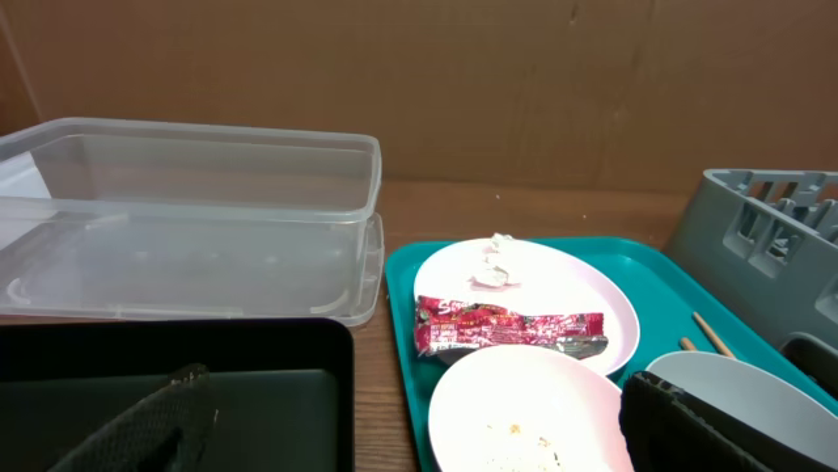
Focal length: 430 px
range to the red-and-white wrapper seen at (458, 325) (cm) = 29.3
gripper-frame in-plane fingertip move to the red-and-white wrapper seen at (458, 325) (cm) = right: 2.7, down: 11.1
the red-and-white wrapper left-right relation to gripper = right
